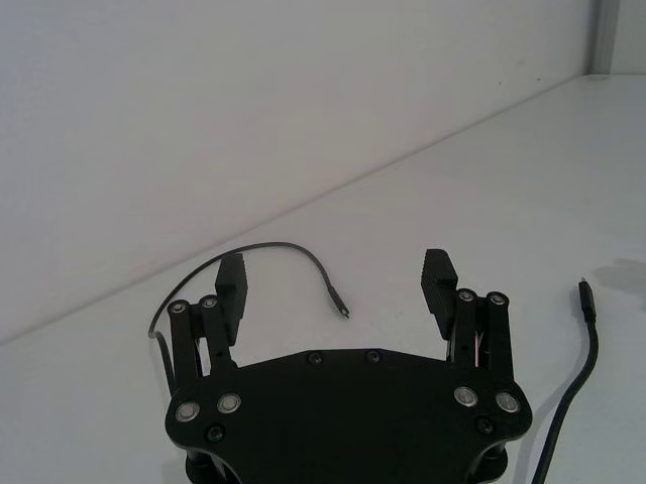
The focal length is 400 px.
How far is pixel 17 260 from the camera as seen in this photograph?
0.457 meters

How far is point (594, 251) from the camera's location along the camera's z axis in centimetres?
33.6

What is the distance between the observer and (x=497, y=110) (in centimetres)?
79.2

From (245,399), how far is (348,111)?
601mm

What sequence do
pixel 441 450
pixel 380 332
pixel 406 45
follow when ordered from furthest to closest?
pixel 406 45 > pixel 380 332 > pixel 441 450

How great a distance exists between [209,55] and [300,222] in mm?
241

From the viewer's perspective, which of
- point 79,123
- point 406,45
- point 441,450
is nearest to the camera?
point 441,450

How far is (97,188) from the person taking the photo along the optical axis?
1.574 feet

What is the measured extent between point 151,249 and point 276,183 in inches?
8.10

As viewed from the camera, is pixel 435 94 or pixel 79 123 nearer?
pixel 79 123

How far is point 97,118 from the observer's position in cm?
45.5

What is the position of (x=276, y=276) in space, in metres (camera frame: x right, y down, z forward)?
(-0.051, 0.036, 0.438)

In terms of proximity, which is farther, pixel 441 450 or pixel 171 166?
pixel 171 166

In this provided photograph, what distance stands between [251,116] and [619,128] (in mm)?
506

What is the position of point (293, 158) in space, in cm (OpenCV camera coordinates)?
(-4.5, -13.3, 62.0)

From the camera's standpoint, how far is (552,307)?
0.300 meters

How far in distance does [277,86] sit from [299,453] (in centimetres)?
55.0

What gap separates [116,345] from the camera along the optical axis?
43.9 cm

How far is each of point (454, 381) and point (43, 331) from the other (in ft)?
1.798

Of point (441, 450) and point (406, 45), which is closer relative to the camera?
point (441, 450)

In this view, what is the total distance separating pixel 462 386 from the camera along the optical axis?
4.08 inches

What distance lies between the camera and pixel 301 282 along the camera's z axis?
417 millimetres

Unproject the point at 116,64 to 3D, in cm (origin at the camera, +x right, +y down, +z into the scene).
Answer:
(-23.4, -20.5, 44.8)
